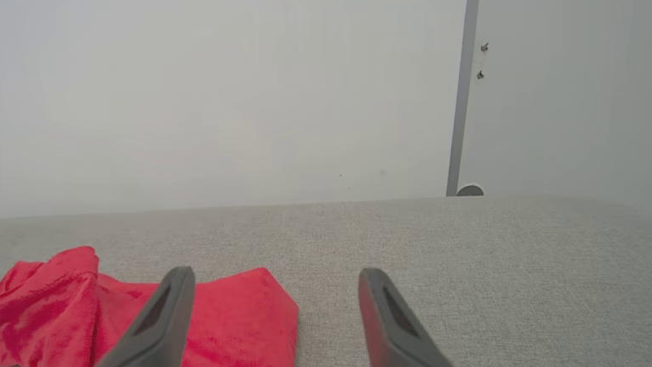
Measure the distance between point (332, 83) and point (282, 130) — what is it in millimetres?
103

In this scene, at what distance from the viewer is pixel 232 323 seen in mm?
236

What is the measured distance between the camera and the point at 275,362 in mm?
223

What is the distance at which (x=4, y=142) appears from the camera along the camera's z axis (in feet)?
2.19

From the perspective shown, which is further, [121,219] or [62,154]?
[62,154]

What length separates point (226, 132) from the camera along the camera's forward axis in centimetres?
66.6

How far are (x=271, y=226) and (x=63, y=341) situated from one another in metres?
0.24

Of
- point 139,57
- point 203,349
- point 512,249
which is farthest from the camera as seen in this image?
point 139,57

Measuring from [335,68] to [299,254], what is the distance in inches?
13.64

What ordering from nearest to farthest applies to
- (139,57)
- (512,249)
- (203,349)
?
(203,349)
(512,249)
(139,57)

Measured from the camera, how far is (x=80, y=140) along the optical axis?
669mm

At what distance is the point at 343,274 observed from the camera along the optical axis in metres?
0.34

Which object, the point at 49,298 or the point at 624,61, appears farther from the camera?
the point at 624,61

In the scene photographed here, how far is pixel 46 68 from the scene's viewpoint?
24.46 inches

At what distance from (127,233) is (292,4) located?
37.7cm

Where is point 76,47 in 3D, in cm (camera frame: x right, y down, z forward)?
(-37.4, -20.6, 61.1)

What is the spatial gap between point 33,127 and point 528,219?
2.410ft

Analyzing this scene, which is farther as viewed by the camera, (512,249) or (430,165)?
(430,165)

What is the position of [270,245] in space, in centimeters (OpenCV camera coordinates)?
(-5.3, 5.8, 38.9)

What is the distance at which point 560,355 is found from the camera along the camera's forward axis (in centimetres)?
26.6

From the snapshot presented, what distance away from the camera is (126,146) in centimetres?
67.3

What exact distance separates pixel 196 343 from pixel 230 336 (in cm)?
2.0

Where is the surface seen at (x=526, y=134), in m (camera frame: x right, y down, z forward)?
(0.316, -0.075, 0.722)
